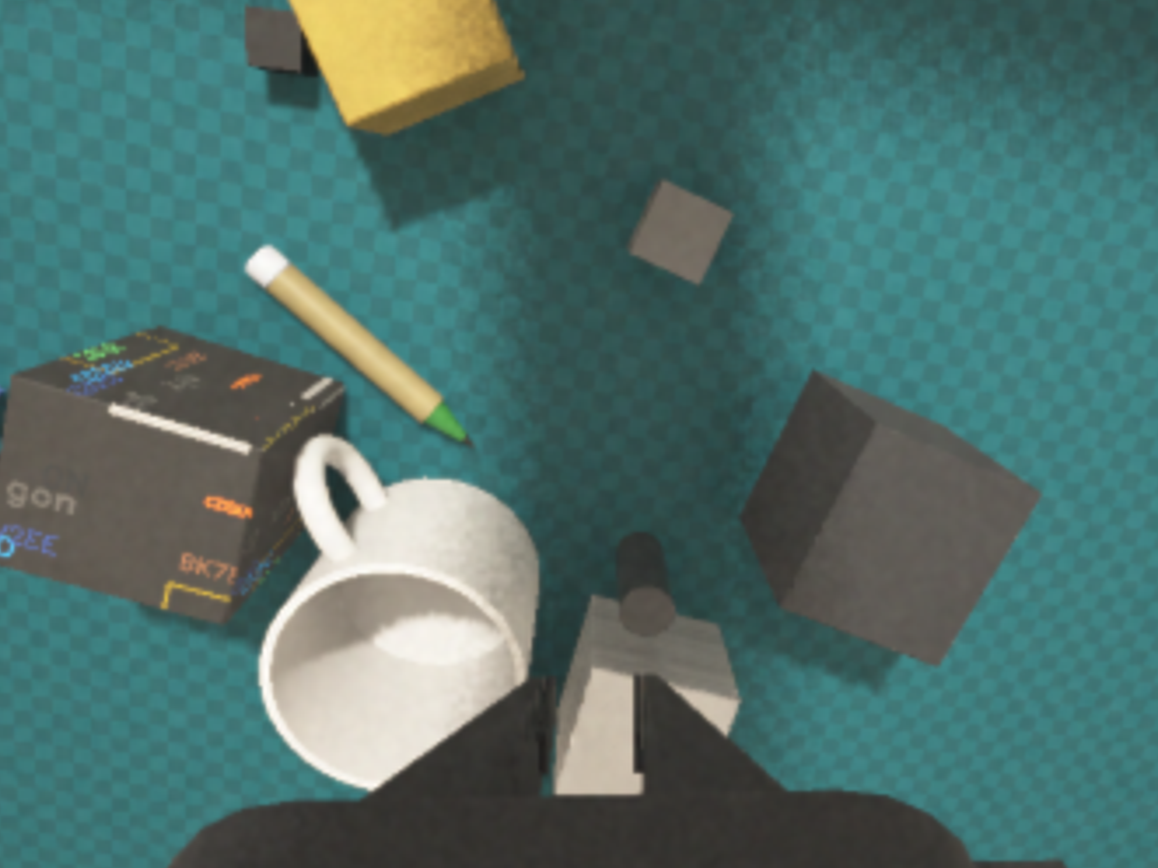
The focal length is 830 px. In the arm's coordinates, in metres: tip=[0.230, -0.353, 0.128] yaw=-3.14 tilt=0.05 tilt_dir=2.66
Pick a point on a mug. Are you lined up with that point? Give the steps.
Mug: at (393, 631)
Where the gripper would land: (592, 438)
Gap right in the picture ≈ -0.089 m
Gap up in the picture ≈ -0.083 m
Picture right, in the arm's axes = (cos(yaw), sin(yaw)) = (cos(-3.14), sin(-3.14)) = (-1.000, -0.002)
Picture up, in the arm's axes = (-sin(yaw), cos(yaw)) = (0.002, -1.000)
Move = gap right × picture right + gap up × picture up = -0.089 × (-1.000, -0.002) + (-0.083) × (0.002, -1.000) = (0.089, 0.083) m
New position = tip + move = (0.230, -0.353) + (0.089, 0.083) = (0.319, -0.270) m
Length of the move = √(0.089² + 0.083²) = 0.122 m
Lined up (within 0.02 m)? 0.122 ≥ 0.02, so no
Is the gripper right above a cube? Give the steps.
Cube: at (680, 232)
Where the gripper would land: (592, 438)
Gap right in the picture ≈ 0.034 m
Gap up in the picture ≈ 0.082 m
Picture right, in the arm's axes = (cos(yaw), sin(yaw)) = (cos(-3.14), sin(-3.14)) = (-1.000, -0.002)
Picture up, in the arm's axes = (-sin(yaw), cos(yaw)) = (0.002, -1.000)
Move = gap right × picture right + gap up × picture up = 0.034 × (-1.000, -0.002) + 0.082 × (0.002, -1.000) = (-0.034, -0.082) m
New position = tip + move = (0.230, -0.353) + (-0.034, -0.082) = (0.196, -0.435) m
Length of the move = √((-0.034)² + (-0.082)²) = 0.089 m
Lined up (within 0.02 m)? 0.089 ≥ 0.02, so no
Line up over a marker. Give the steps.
Marker: at (351, 341)
Where the gripper would land: (592, 438)
Gap right in the picture ≈ -0.089 m
Gap up in the picture ≈ 0.045 m
Picture right, in the arm's axes = (cos(yaw), sin(yaw)) = (cos(-3.14), sin(-3.14)) = (-1.000, -0.002)
Picture up, in the arm's axes = (-sin(yaw), cos(yaw)) = (0.002, -1.000)
Move = gap right × picture right + gap up × picture up = -0.089 × (-1.000, -0.002) + 0.045 × (0.002, -1.000) = (0.089, -0.045) m
New position = tip + move = (0.230, -0.353) + (0.089, -0.045) = (0.319, -0.398) m
Length of the move = √(0.089² + (-0.045)²) = 0.100 m
Already lined up (within 0.02 m)? 0.100 ≥ 0.02, so no
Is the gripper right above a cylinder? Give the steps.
Cylinder: at (645, 586)
Where the gripper would land: (592, 438)
Gap right in the picture ≈ 0.018 m
Gap up in the picture ≈ -0.043 m
Picture right, in the arm's axes = (cos(yaw), sin(yaw)) = (cos(-3.14), sin(-3.14)) = (-1.000, -0.002)
Picture up, in the arm's axes = (-sin(yaw), cos(yaw)) = (0.002, -1.000)
Move = gap right × picture right + gap up × picture up = 0.018 × (-1.000, -0.002) + (-0.043) × (0.002, -1.000) = (-0.018, 0.043) m
New position = tip + move = (0.230, -0.353) + (-0.018, 0.043) = (0.212, -0.310) m
Length of the move = √((-0.018)² + 0.043²) = 0.047 m
Lined up (within 0.02 m)? 0.047 ≥ 0.02, so no
